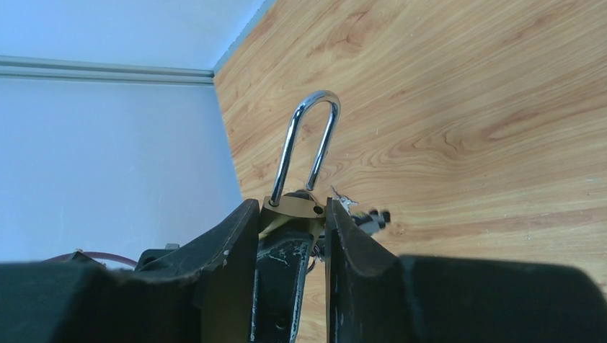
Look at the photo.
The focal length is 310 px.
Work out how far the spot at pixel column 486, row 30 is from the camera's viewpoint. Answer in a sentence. Relative to the camera, the spot at pixel column 486, row 30 sits at a depth of 30.7 cm.
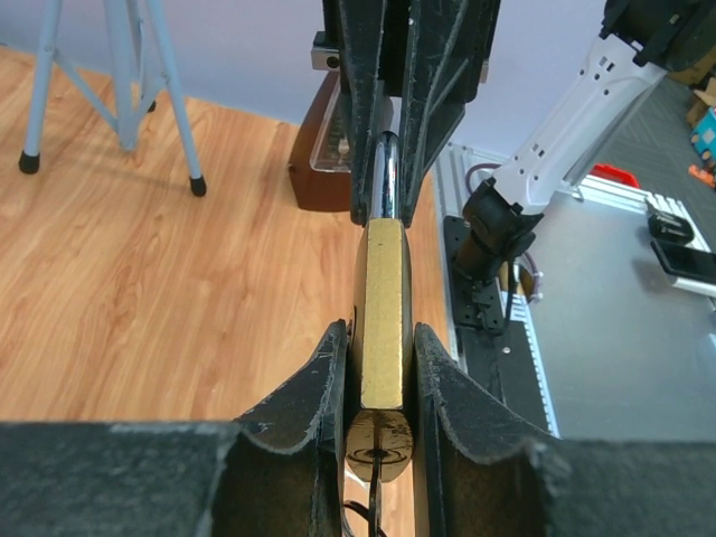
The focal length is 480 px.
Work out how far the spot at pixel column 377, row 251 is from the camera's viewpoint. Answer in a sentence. Relative to the camera, the spot at pixel column 377, row 251 sits at a depth of 11.9 cm.
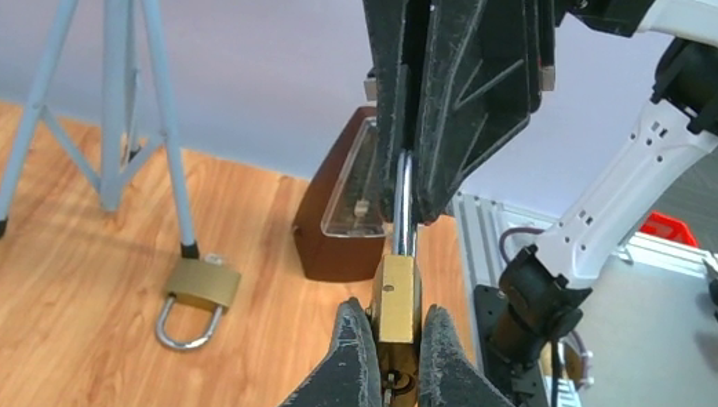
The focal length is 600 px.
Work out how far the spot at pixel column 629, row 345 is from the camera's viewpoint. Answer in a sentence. Relative to the camera, the spot at pixel column 629, row 345 sits at a depth of 76.9 cm.
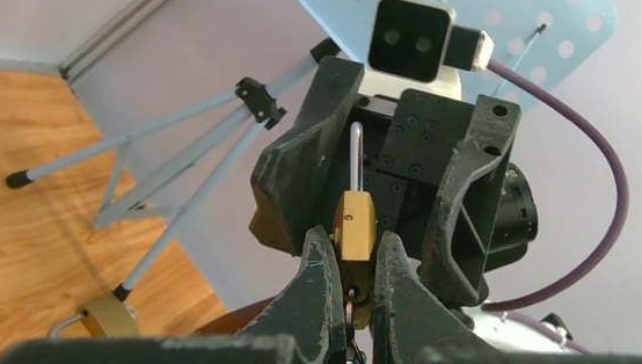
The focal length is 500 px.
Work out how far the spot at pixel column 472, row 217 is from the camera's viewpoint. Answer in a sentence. Relative to the camera, the spot at pixel column 472, row 217 sits at a depth of 22.3 cm.
